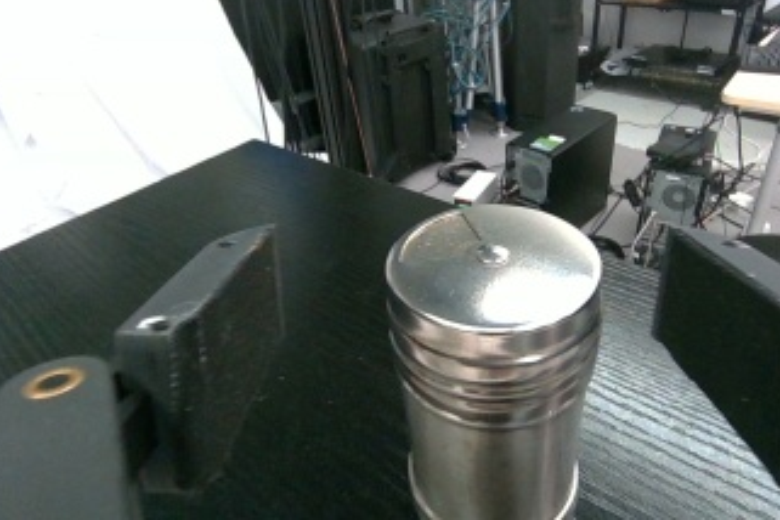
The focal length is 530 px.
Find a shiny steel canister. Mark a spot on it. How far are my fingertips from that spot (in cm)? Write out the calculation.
Where the fingertips would meet: pixel (462, 257), depth ≈ 11.2 cm
Shiny steel canister: pixel (492, 348), depth ≈ 8.6 cm
Ahead = object depth - fingertip depth = 8.6 - 11.2 = -2.6 cm
Right of the fingertips ≈ 0.3 cm
Down from the fingertips ≈ 1.3 cm
Distance = √(ahead² + right² + down²) = √((-2.6)² + 0.3² + 1.3²) = 2.9 cm
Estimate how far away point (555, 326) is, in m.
0.086
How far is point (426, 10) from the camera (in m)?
2.368
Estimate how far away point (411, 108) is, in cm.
204.5
